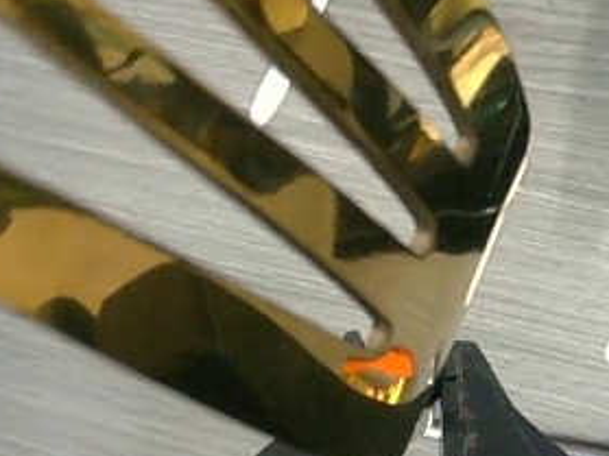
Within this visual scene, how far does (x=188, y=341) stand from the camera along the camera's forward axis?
3.19 inches

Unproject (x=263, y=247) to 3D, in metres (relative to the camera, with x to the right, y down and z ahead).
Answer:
(-0.014, 0.007, 0.324)

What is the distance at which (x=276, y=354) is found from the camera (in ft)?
0.286

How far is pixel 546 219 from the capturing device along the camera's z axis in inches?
10.64

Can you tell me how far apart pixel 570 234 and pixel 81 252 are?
219mm

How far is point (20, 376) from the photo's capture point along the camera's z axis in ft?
1.360

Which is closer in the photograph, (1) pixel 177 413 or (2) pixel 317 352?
(2) pixel 317 352

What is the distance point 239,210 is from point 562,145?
0.402ft

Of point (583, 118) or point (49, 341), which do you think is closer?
point (583, 118)

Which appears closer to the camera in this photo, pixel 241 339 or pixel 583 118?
pixel 241 339

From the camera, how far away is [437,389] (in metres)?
0.119

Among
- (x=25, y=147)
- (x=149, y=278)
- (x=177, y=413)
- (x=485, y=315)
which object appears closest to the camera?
(x=149, y=278)

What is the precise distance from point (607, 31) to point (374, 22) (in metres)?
0.072

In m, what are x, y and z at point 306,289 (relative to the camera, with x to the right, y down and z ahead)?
(0.002, 0.023, 0.324)

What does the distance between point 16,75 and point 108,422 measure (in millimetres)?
161

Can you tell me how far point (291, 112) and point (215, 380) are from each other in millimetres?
218

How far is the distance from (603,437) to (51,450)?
0.875 feet

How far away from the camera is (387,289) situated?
10.7 centimetres

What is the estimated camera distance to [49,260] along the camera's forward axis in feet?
0.248

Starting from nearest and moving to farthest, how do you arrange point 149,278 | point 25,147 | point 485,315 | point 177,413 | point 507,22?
point 149,278 → point 507,22 → point 485,315 → point 25,147 → point 177,413

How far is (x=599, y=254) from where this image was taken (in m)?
0.267

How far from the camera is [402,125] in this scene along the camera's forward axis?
0.361 ft

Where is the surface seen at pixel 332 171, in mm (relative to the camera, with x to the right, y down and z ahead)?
(10, -19, 297)
